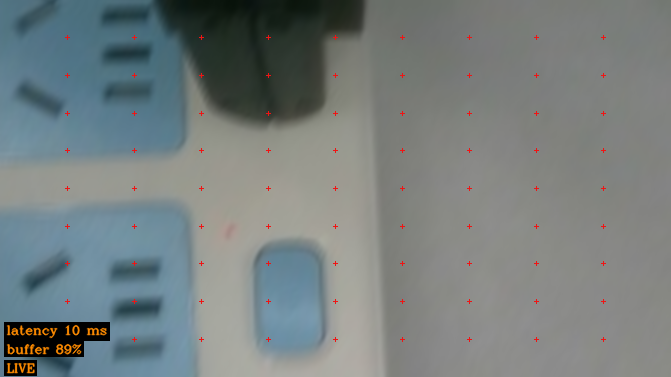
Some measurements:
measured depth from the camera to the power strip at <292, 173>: 10.7 centimetres
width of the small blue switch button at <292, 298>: 1.1 centimetres
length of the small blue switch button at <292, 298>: 1.8 centimetres
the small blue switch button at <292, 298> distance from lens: 10.6 centimetres
